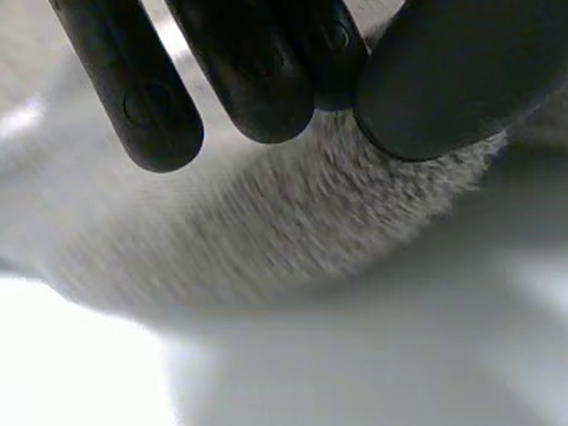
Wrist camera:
Q1. Let me know the depth of the surface at [7, 91]. Give it in centimeters.
A1. 63.0 centimetres.

Q2. Let me know the depth of the surface at [29, 5]. Give it in centimeters.
A2. 61.4 centimetres.

Q3. What's the distance from my viewpoint to the surface at [45, 86] (centimeters)?
A3. 64.2 centimetres.

Q4. Taking 100 centimetres as the threshold, is the surface at [45, 34] beyond it from the camera? Write 1 for yes and 0 for no.
A4. 0

